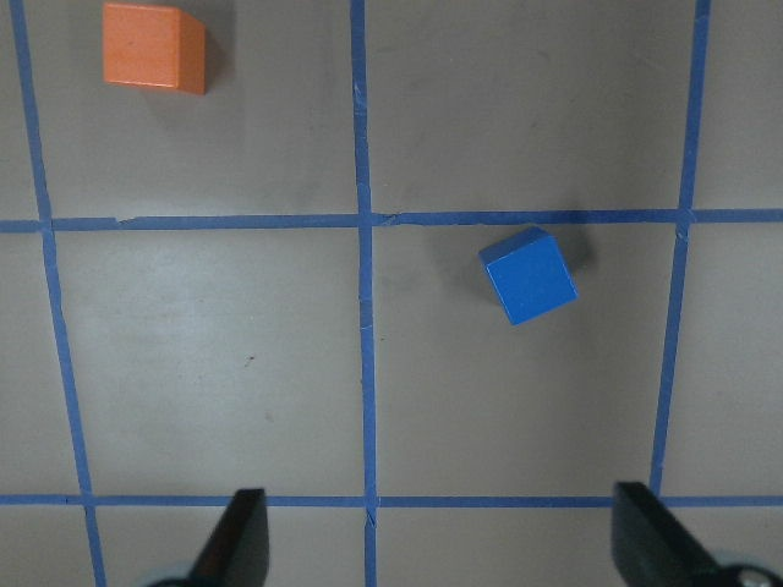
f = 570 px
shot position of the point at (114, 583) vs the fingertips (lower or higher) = lower
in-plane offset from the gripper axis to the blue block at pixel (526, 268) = 7.7 cm right, 4.9 cm up
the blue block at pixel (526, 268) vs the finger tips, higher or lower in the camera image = higher
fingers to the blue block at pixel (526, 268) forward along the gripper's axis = 23.2 cm
